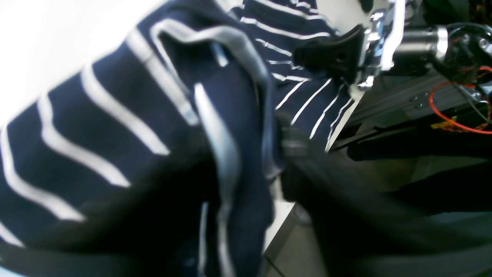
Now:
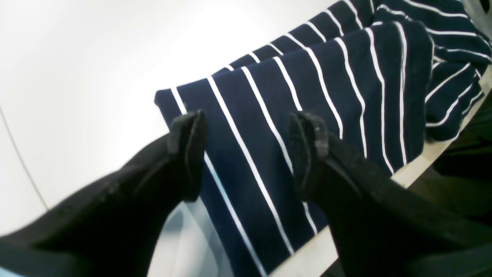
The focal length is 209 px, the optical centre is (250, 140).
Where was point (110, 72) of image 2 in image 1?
out of view
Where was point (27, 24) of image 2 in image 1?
out of view
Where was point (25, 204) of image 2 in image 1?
out of view
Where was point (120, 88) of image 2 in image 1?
out of view
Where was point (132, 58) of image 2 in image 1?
out of view
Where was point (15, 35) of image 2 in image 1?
out of view
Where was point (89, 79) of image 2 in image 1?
out of view
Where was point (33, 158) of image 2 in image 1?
out of view
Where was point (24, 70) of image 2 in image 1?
out of view
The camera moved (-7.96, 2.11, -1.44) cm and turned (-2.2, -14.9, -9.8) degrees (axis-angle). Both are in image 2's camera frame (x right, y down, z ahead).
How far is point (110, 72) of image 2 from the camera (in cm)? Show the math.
In image 1: out of view, so can't triangulate
Estimated depth ≈ 18.0 cm
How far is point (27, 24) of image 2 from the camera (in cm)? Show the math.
In image 1: out of view, so can't triangulate
Estimated depth ≈ 16.8 cm
